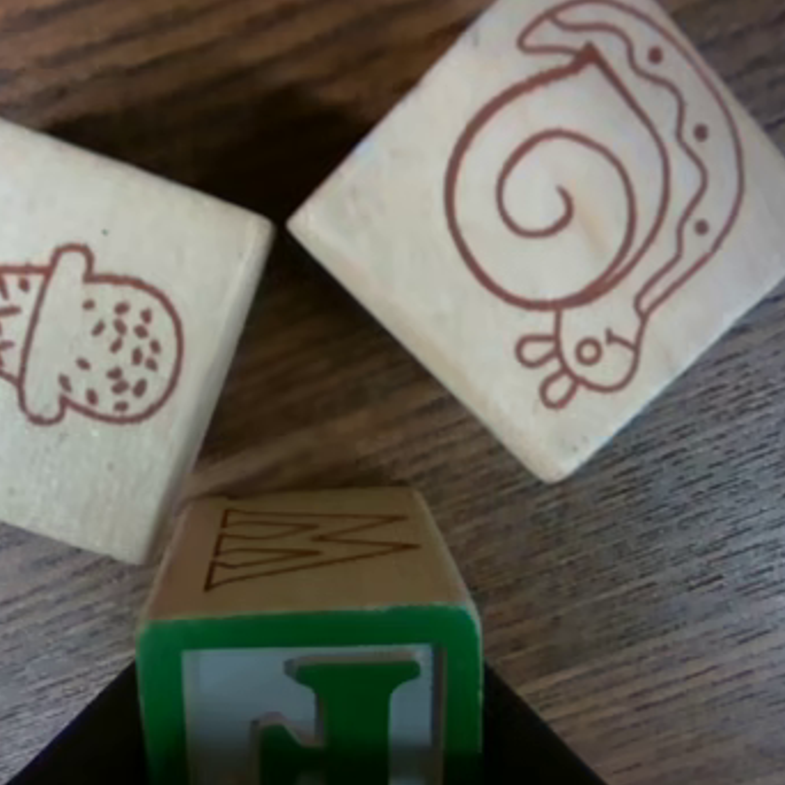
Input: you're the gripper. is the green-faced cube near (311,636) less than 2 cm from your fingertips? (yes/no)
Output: No.
